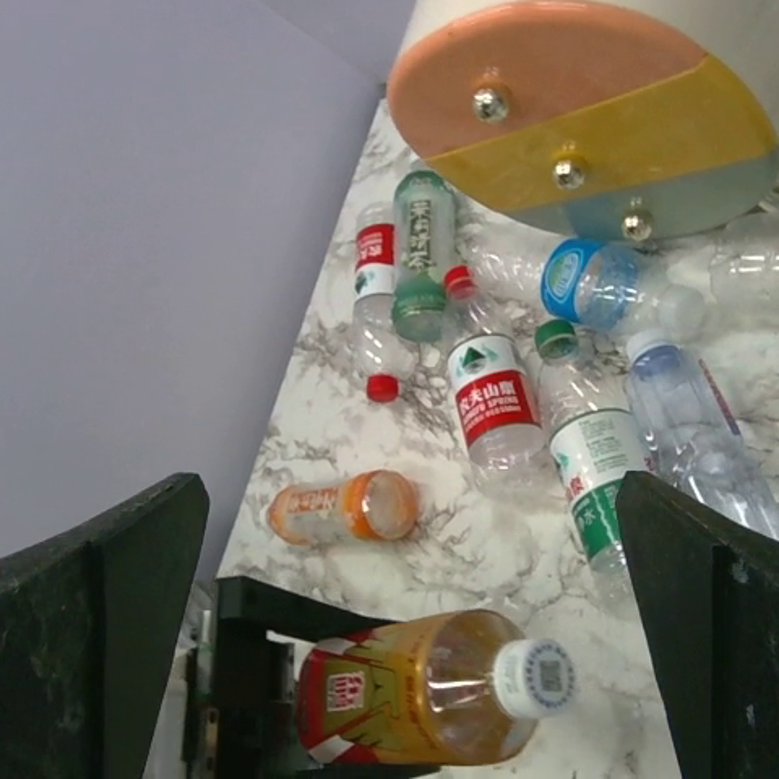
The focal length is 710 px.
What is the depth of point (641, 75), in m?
0.35
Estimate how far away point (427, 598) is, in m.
0.62
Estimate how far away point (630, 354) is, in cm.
49.0
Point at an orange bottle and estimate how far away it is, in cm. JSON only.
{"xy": [365, 507], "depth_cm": 62.3}
